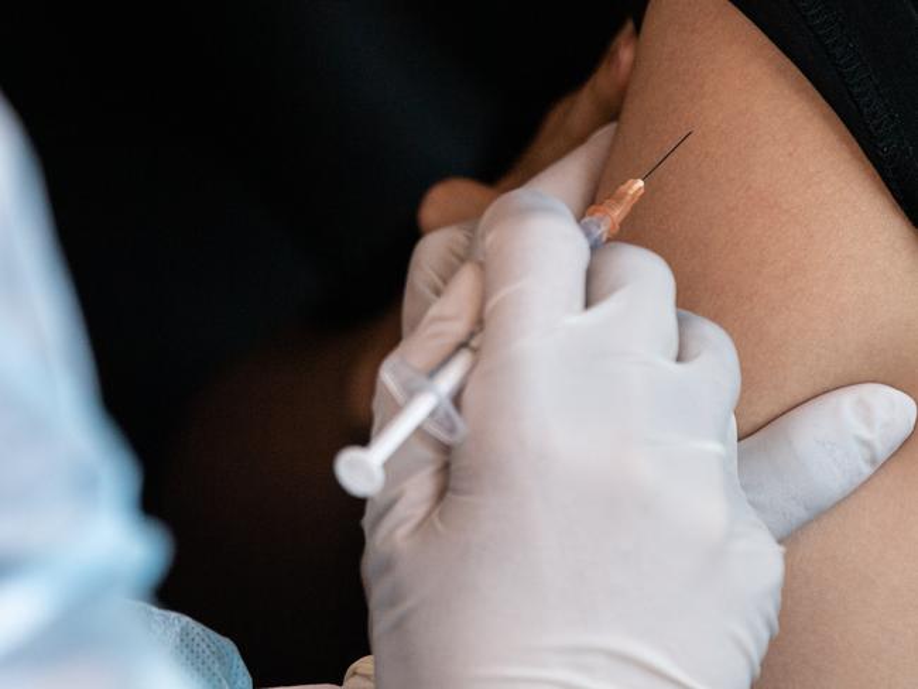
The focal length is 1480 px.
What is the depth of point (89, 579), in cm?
21.4
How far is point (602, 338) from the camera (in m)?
0.32
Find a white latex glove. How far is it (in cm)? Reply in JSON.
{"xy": [572, 486], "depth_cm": 30.4}
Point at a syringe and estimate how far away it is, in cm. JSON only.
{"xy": [462, 360], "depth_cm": 31.7}
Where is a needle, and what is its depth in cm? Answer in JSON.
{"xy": [617, 205], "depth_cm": 34.2}
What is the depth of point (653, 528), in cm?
30.7
